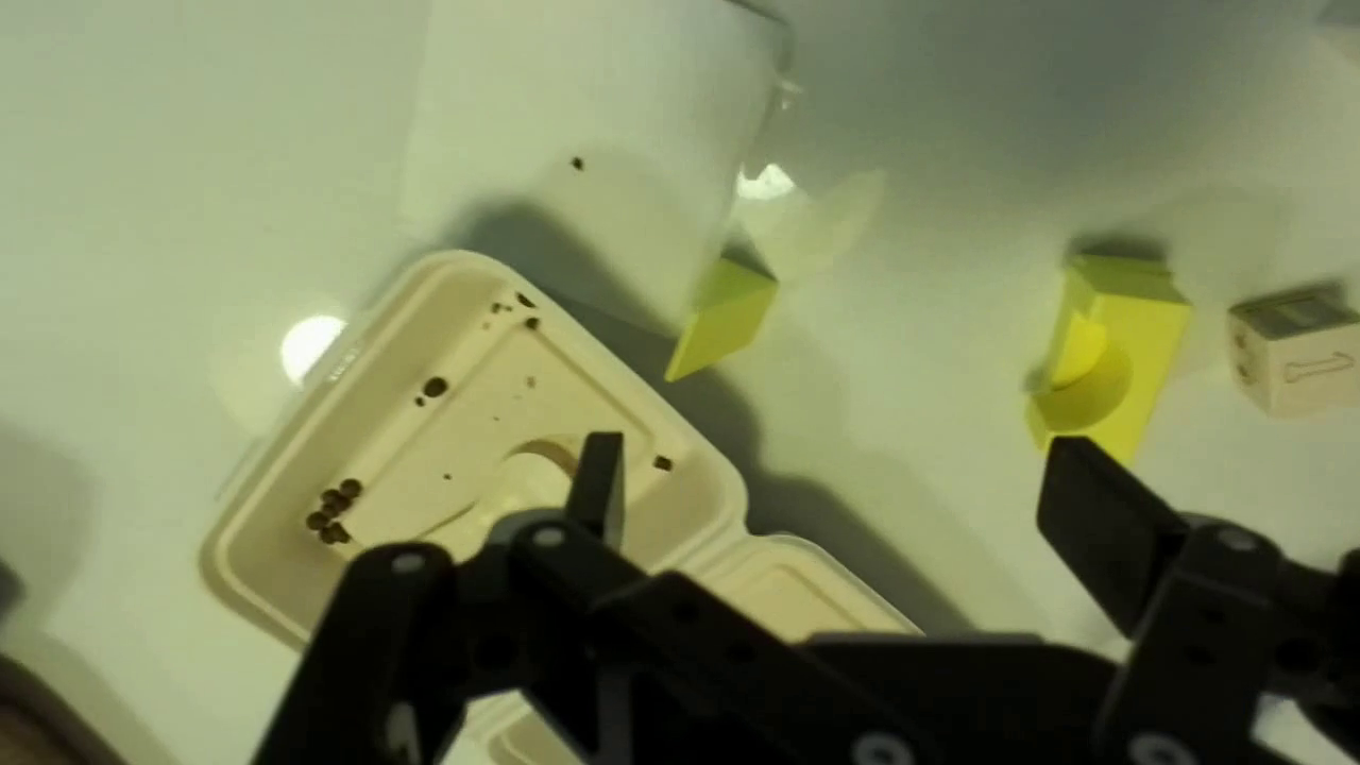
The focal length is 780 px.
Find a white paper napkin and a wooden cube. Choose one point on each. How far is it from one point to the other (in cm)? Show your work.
White paper napkin: at (585, 95), depth ~ 28.2 cm
Wooden cube: at (1302, 356), depth ~ 25.7 cm
Offset in the image plane ~ 25.7 cm
Depth offset = 28.2 - 25.7 = 2.5 cm
Distance = sqrt(offset in the image plane**2 + depth offset**2) = sqrt(25.7**2 + 2.5**2) = 25.8 cm
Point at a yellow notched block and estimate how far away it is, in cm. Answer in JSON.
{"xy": [1149, 339], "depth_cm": 24.9}
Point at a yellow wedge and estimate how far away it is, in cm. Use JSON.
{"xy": [728, 320], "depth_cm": 28.3}
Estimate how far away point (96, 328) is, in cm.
36.9
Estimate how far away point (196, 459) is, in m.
0.397
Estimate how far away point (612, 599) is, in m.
0.094
